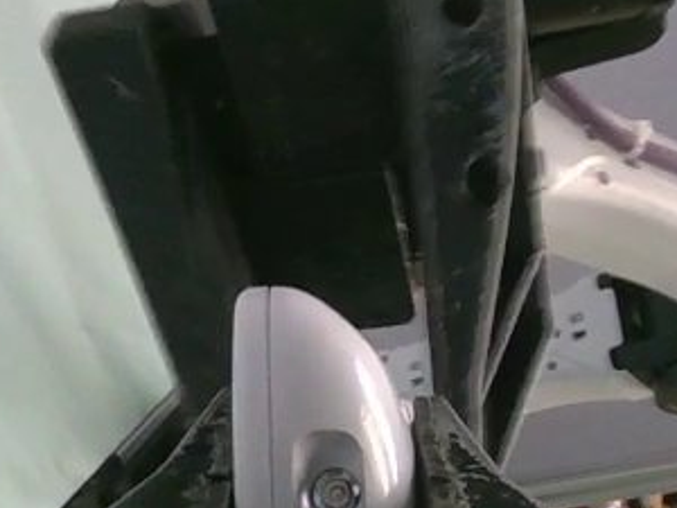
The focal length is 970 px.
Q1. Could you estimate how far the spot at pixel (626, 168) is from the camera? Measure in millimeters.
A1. 378 mm

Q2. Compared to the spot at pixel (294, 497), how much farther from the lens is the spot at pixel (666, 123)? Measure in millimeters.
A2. 729 mm

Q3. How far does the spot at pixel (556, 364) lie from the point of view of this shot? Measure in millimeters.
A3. 524 mm

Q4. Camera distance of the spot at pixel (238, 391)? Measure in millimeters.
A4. 106 mm

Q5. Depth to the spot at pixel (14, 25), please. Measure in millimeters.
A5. 660 mm

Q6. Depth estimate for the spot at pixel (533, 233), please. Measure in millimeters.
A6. 223 mm

